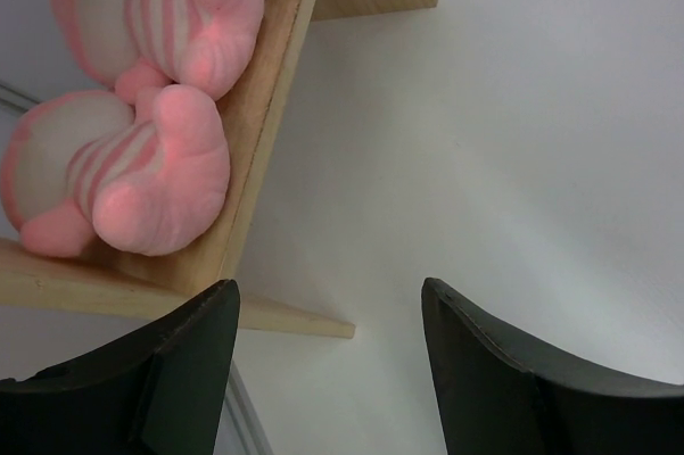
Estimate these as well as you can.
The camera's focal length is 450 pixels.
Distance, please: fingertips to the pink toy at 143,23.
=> The fingertips are 9.5 inches from the pink toy at 143,23.
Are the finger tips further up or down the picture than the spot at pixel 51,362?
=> In the picture, the finger tips appear further up.
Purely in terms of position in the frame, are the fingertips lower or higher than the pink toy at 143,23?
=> In the frame, the fingertips appear lower than the pink toy at 143,23.
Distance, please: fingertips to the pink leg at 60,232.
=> The fingertips are 7.6 inches from the pink leg at 60,232.
